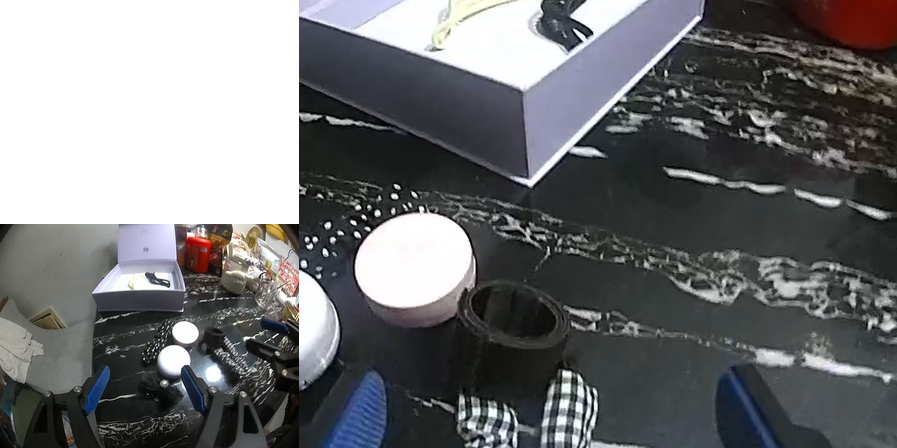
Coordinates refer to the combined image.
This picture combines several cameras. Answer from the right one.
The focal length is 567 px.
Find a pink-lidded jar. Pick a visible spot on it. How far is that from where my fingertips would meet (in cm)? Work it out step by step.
Where the fingertips would meet: at (553, 377), depth ≈ 12.9 cm
Pink-lidded jar: at (415, 272), depth ≈ 22.7 cm
Forward = object depth - fingertip depth = 22.7 - 12.9 = 9.8 cm
Right of the fingertips ≈ -5.6 cm
Down from the fingertips ≈ -1.6 cm
Total distance = sqrt(forward^2 + right^2 + down^2) = sqrt(9.8^2 + (-5.6)^2 + (-1.6)^2) = 11.4 cm
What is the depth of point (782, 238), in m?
0.26
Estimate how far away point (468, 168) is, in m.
0.30
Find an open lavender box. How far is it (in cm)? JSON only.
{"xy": [482, 83], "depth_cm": 25.9}
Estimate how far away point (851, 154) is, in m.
0.30
